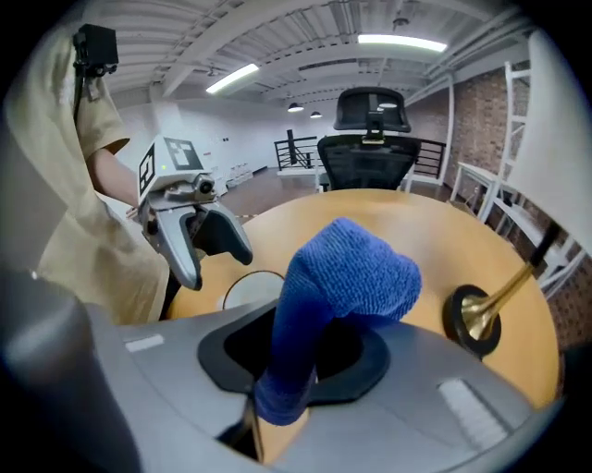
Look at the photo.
Give me the range from the camera to the blue cloth at (348, 272). [mm] Tell me briefly.
Answer: About 69 millimetres.
How far back from the lens is the point at (214, 316)? [mm] Tell me briefly.
Answer: Close to 65 millimetres.
Tell me the distance from the camera to the point at (266, 199). [mm] Tell me briefly.
Answer: Maybe 2738 millimetres.
